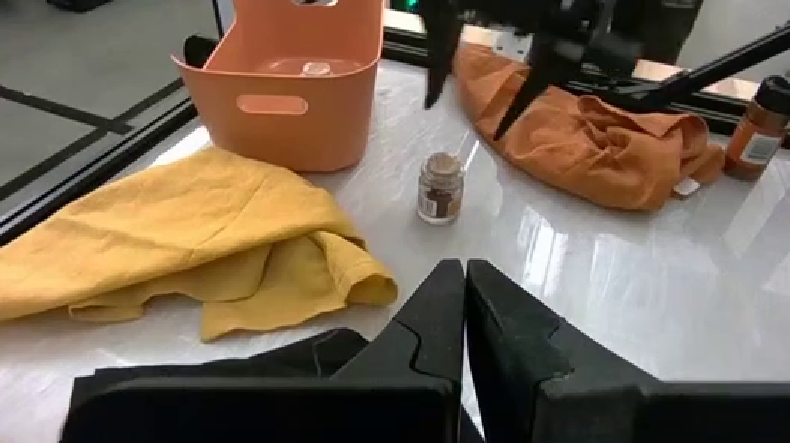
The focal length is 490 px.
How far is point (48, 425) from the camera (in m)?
0.30
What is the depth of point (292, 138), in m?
0.45
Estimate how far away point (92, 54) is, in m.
2.48
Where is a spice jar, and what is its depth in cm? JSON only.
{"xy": [784, 95], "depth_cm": 48.5}
